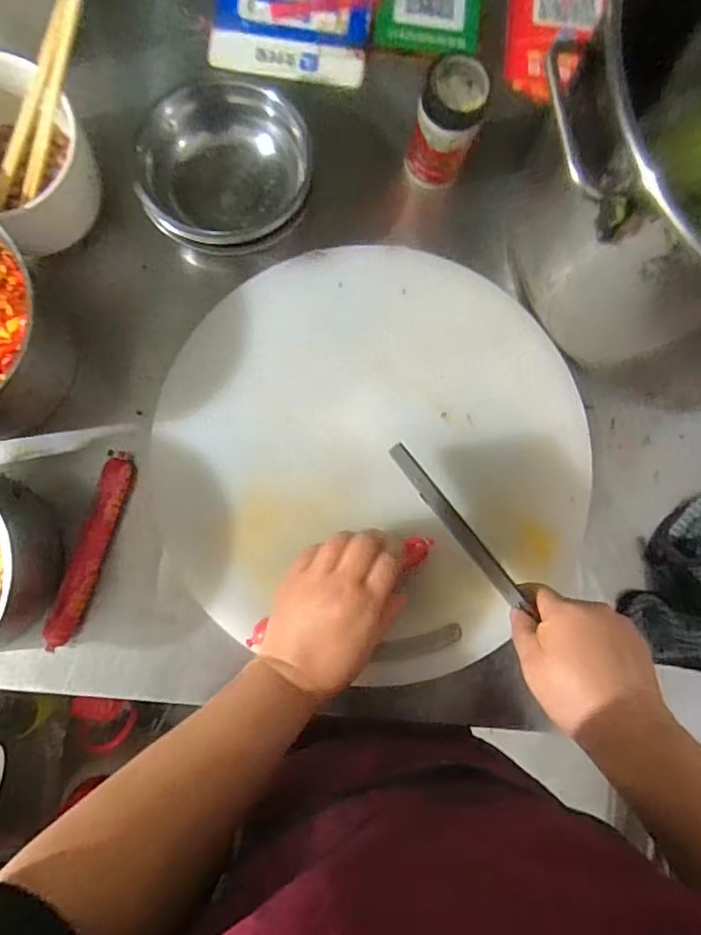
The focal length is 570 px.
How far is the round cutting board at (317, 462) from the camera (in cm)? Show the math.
Endpoints: (147, 468), (592, 465)
True size ≈ 39.9 cm
Apparent size = sqrt((592 - 147)^2 + (468 - 465)^2) = 445 px
Depth = focal length * true size / apparent size = 570 * 39.9 / 445 = 51.1 cm
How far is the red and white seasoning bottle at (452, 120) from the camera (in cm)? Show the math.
Endpoints: (466, 55), (429, 188)
True size ≈ 12.1 cm
Apparent size = sqrt((466 - 429)^2 + (188 - 55)^2) = 138 px
Depth = focal length * true size / apparent size = 570 * 12.1 / 138 = 50.0 cm
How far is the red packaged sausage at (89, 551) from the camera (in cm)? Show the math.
Endpoints: (128, 453), (54, 650)
True size ≈ 18.2 cm
Apparent size = sqrt((128 - 54)^2 + (650 - 453)^2) = 210 px
Depth = focal length * true size / apparent size = 570 * 18.2 / 210 = 49.4 cm
